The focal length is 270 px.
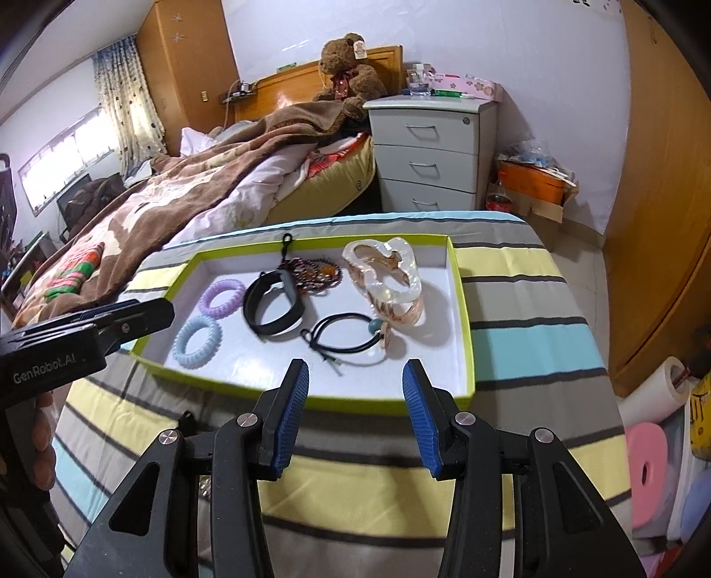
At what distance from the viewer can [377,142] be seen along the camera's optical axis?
877 millimetres

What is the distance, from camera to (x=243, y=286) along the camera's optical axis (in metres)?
0.26

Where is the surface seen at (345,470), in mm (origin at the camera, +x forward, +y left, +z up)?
(142, 5, -104)

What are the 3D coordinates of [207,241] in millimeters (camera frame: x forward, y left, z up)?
(370, 223, 88)

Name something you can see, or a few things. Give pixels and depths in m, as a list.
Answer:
- tray (462, 311): 0.174 m

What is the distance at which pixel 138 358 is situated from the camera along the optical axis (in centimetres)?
18.2

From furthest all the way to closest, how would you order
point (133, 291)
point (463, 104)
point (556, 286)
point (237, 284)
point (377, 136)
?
point (377, 136) > point (463, 104) > point (133, 291) > point (237, 284) > point (556, 286)

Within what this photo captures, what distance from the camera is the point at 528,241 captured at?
0.26 metres

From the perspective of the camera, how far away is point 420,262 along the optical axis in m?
0.25

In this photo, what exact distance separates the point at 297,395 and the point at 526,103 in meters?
1.34

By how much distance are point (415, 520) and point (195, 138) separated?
2.20m

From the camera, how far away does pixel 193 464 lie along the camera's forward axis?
0.200 feet

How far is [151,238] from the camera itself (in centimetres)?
54.8

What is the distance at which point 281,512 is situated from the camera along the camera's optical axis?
125mm

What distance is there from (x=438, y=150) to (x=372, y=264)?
769mm

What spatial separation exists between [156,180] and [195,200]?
958mm

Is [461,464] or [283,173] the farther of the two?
[283,173]

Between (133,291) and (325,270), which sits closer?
(325,270)
